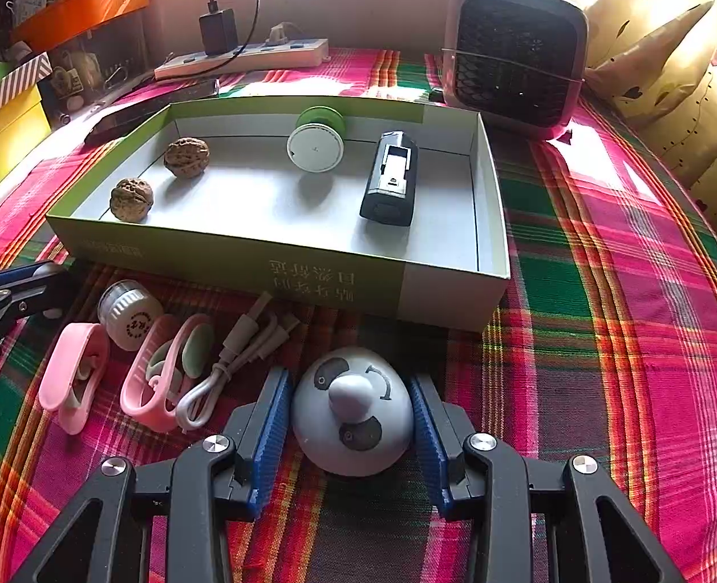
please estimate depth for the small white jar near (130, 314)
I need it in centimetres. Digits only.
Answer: 11.9
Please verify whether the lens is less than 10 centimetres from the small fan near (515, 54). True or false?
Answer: false
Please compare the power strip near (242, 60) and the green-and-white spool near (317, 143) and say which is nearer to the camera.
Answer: green-and-white spool
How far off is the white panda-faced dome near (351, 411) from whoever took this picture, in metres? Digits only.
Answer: 0.097
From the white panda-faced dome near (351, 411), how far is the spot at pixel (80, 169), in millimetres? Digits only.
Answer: 342
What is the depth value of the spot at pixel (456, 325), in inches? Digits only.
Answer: 5.4
